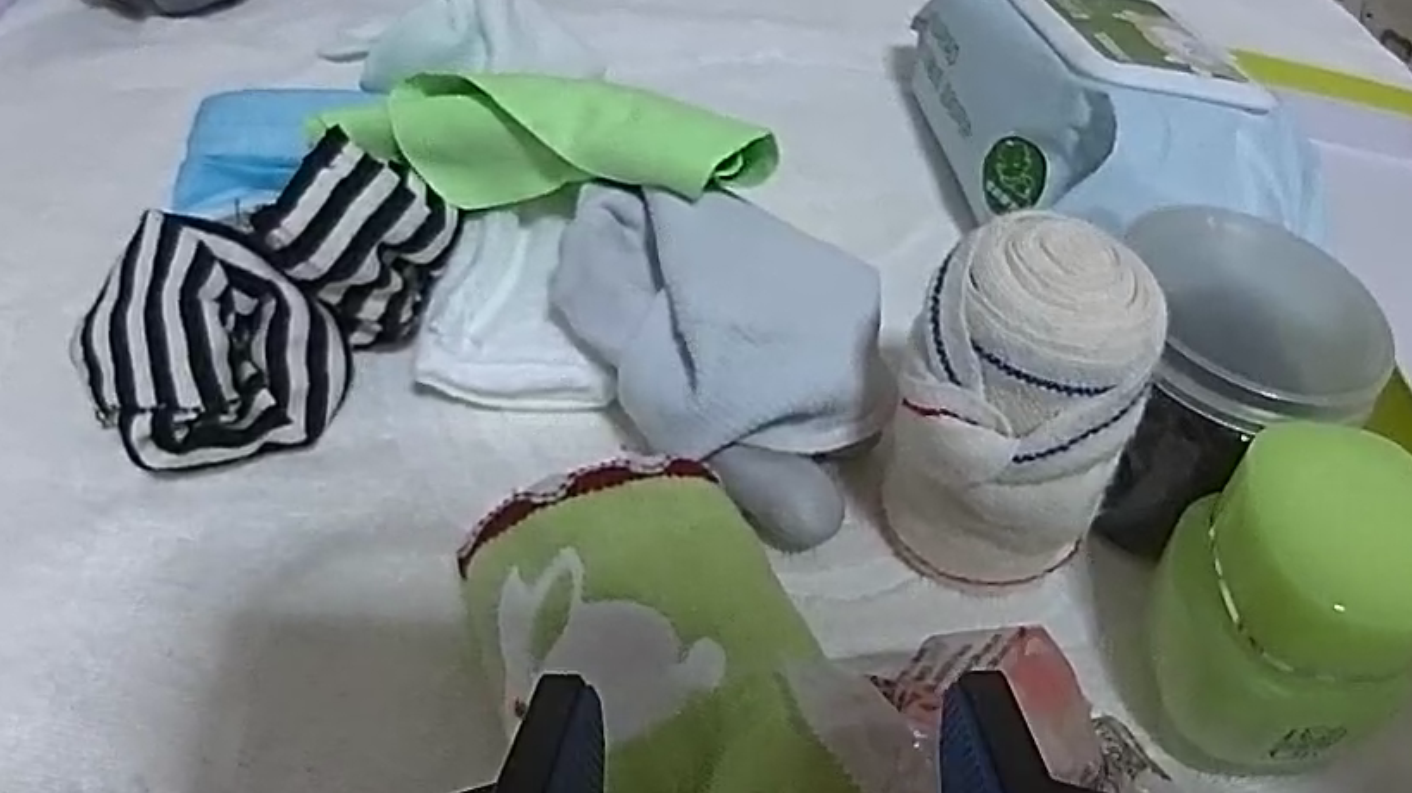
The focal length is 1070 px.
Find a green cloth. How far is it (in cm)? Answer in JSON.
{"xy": [493, 138], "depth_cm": 24.2}
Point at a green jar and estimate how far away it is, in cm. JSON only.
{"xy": [1299, 597], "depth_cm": 16.1}
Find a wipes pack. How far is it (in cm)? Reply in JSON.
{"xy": [1059, 99], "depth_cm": 27.0}
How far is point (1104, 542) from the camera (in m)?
0.238
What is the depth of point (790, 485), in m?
0.218
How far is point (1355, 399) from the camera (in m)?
0.195
